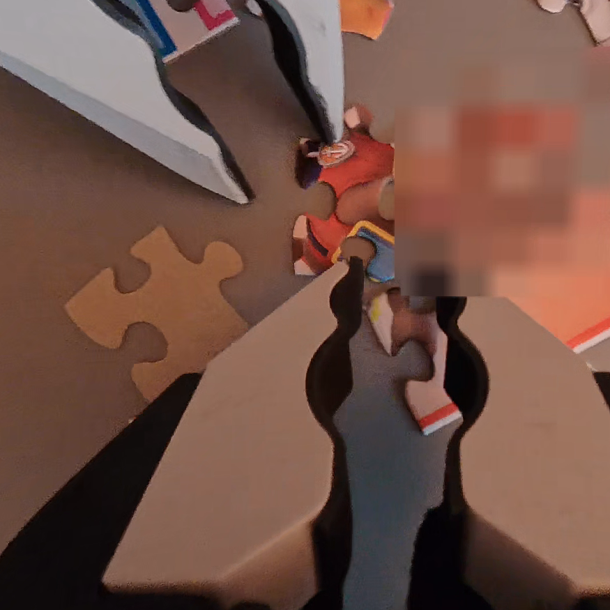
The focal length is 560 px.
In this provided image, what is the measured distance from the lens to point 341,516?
75 mm

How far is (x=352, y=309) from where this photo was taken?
0.400 feet

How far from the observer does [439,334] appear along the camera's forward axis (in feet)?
0.50

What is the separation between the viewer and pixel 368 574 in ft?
0.48

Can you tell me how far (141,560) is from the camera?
0.07 metres

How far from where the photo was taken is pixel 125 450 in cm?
8.4

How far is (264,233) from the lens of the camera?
16.0 cm

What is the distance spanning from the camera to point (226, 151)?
0.455ft
